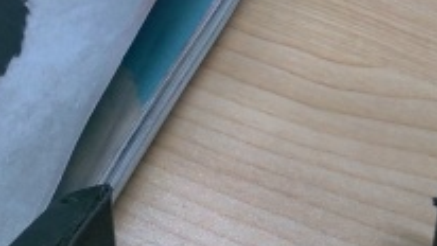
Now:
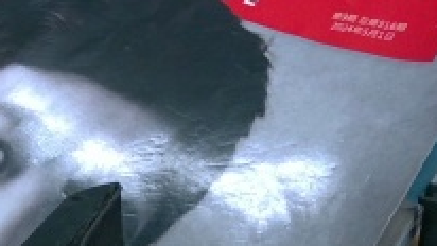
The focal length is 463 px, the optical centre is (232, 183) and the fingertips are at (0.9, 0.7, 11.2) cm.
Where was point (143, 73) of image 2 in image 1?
out of view
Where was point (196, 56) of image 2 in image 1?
out of view
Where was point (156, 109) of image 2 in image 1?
out of view
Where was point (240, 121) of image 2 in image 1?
out of view
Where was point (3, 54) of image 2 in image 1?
out of view
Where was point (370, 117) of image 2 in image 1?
[103, 37]
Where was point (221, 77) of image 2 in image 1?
out of view
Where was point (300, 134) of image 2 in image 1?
[48, 63]
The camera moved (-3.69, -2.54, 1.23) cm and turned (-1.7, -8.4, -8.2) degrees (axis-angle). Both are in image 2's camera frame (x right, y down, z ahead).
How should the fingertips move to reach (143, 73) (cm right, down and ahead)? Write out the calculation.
Same point in image 1: out of view, so can't triangulate
Depth by eye ≈ 11.7 cm
Right of the camera = (x − centre x) × depth / focal length = (143 − 232) × 11.7 / 463 = -2.2 cm
Down from the camera = (y − centre y) × depth / focal length = (73 − 183) × 11.7 / 463 = -2.8 cm
From the fingertips = (right, down, depth) − fingertips = (-2.2, -2.8, 11.7) − (0.9, 0.7, 11.2) = (-3.1, -3.5, 0.5) cm
Is that point where the fingertips would close? no
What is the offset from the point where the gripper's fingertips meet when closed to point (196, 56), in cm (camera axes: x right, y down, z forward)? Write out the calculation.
Same point in image 1: out of view, so can't triangulate
Depth by eye ≈ 11.8 cm
Right of the camera = (x − centre x) × depth / focal length = (196 − 232) × 11.8 / 463 = -0.9 cm
Down from the camera = (y − centre y) × depth / focal length = (56 − 183) × 11.8 / 463 = -3.2 cm
From the fingertips = (right, down, depth) − fingertips = (-0.9, -3.2, 11.8) − (0.9, 0.7, 11.2) = (-1.8, -3.9, 0.6) cm
Is that point where the fingertips would close? no
